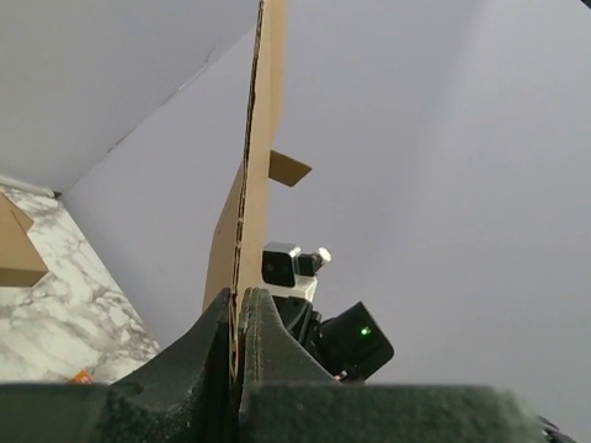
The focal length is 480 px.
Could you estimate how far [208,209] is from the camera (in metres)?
0.92

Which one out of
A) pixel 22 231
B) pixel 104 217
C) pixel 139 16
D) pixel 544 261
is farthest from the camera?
pixel 104 217

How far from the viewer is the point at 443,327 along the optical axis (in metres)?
0.82

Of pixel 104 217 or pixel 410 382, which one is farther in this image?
pixel 104 217

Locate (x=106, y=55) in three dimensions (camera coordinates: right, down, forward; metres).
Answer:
(-0.297, -0.259, 0.745)

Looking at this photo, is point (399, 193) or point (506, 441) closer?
point (506, 441)

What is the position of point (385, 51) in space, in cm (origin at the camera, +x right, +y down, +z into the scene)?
(16.2, -30.6, 89.0)

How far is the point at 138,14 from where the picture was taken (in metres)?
0.73

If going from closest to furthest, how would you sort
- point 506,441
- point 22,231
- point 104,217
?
1. point 506,441
2. point 22,231
3. point 104,217

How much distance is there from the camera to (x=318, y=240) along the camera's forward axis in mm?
868

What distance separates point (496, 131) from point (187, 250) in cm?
58.9

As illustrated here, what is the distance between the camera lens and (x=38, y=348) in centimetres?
56.3

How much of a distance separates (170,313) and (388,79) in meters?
0.59

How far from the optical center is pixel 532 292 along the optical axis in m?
0.80

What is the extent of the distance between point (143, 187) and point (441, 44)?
61.2 centimetres

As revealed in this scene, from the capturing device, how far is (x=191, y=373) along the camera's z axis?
8.0 centimetres

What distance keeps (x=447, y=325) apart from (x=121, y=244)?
0.62 m

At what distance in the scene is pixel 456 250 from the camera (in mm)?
830

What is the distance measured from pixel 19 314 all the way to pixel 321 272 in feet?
1.60

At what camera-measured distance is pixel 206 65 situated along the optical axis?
951 mm

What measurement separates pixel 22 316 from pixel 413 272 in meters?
0.60

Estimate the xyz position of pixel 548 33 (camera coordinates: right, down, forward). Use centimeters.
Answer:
(42.3, -31.4, 84.1)

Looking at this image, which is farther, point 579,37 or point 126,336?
point 579,37
